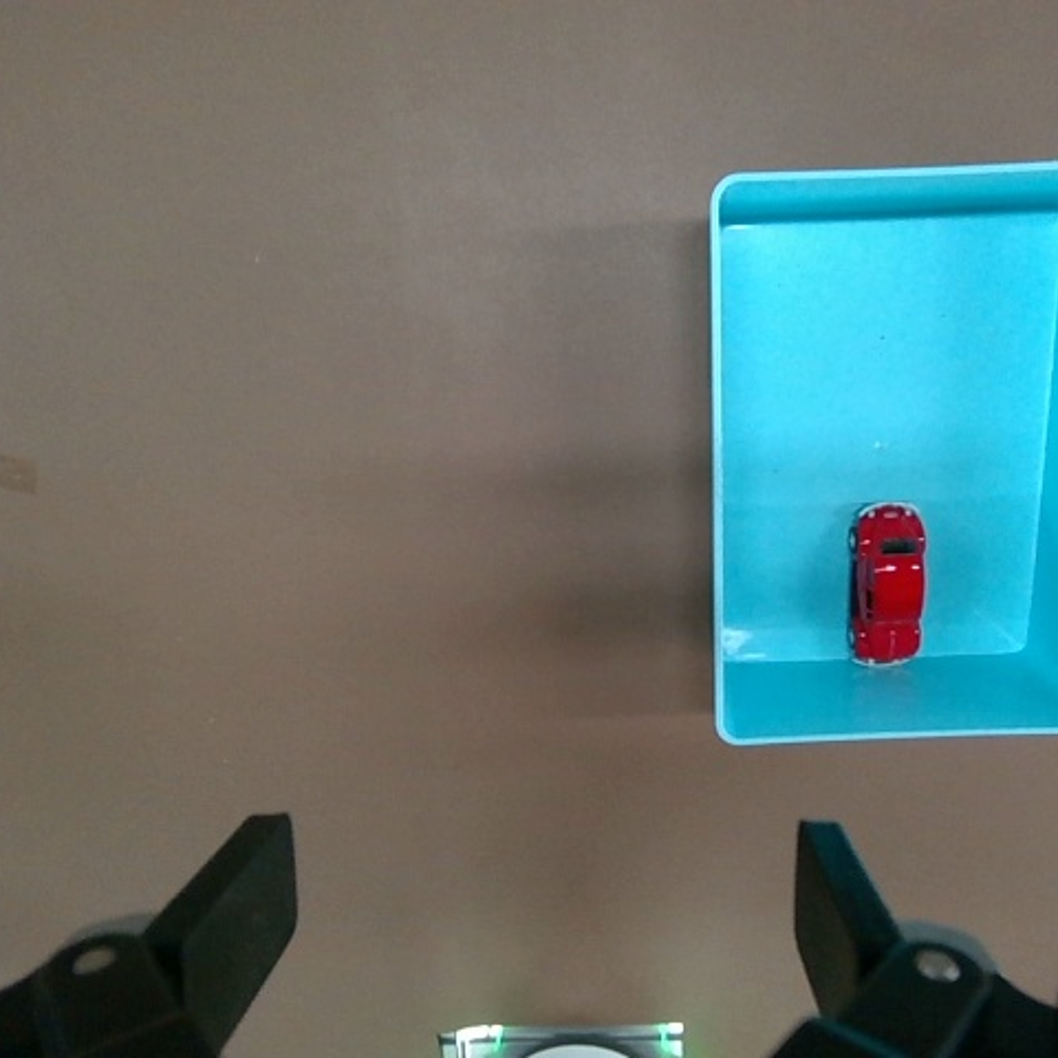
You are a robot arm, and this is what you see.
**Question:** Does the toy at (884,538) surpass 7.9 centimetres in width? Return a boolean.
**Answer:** false

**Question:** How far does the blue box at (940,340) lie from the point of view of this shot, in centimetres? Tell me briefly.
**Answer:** Measured from the camera, the blue box at (940,340) is 54.7 centimetres away.

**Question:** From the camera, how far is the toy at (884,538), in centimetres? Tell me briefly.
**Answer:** The distance between the lens and the toy at (884,538) is 55.1 centimetres.

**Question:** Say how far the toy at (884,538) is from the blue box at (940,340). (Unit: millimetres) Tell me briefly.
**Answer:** From the toy at (884,538) to the blue box at (940,340) it is 132 millimetres.

